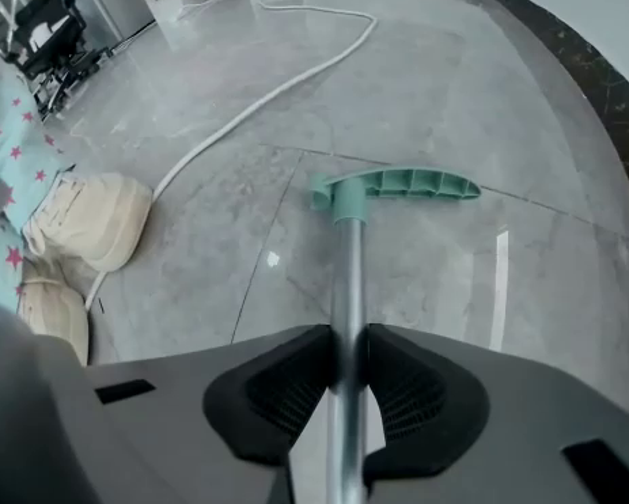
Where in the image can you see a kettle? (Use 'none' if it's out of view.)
none

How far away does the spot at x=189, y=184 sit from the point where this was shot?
The camera is 18 cm from the spot at x=189, y=184.

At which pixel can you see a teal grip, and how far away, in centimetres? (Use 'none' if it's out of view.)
x=394, y=190, 13 cm

